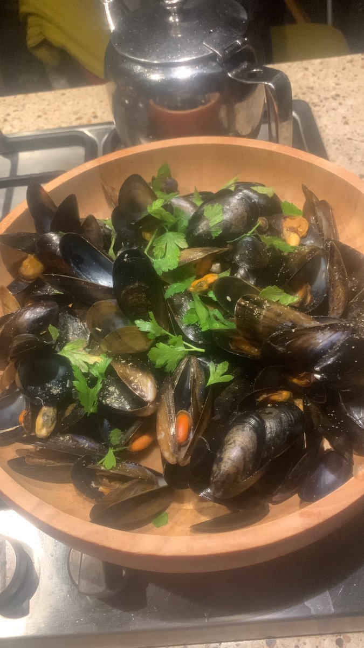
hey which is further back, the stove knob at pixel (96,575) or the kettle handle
the kettle handle
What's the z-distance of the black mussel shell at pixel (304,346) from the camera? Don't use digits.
twelve inches
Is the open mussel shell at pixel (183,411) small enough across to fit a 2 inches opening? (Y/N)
Y
